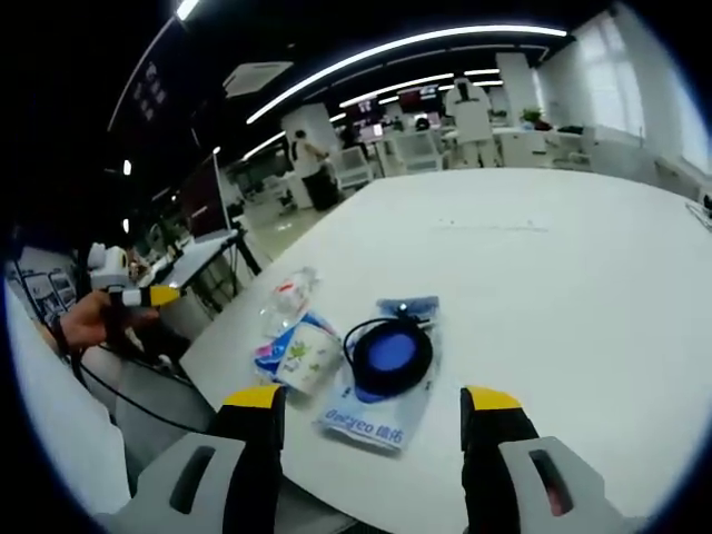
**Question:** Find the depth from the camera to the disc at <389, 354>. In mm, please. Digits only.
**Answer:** 289

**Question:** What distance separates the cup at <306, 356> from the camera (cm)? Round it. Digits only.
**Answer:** 28

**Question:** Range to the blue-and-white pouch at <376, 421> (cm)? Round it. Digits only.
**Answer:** 22

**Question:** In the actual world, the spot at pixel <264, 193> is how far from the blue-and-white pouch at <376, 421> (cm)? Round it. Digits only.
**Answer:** 480

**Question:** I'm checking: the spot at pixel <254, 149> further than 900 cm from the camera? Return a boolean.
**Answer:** False

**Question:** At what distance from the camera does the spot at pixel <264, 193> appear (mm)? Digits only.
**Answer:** 4149

